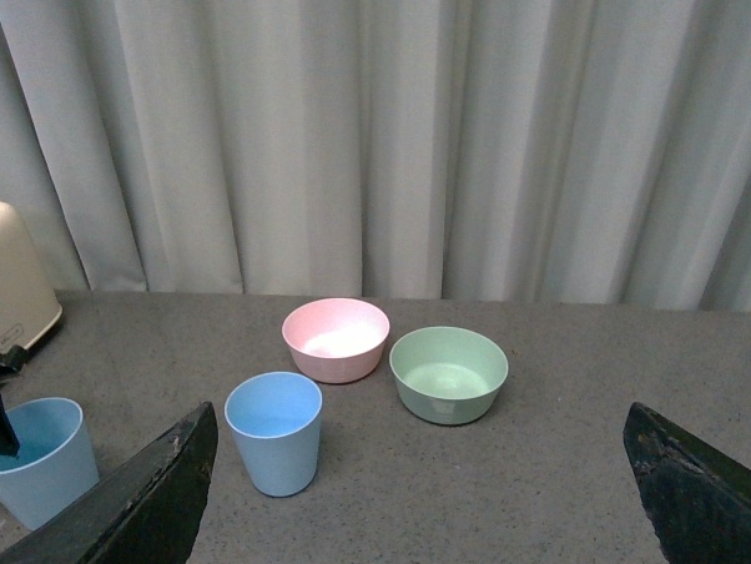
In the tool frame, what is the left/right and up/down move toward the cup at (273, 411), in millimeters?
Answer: Left by 95 millimeters, then down by 235 millimeters.
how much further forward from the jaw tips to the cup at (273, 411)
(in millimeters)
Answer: 260 millimeters.
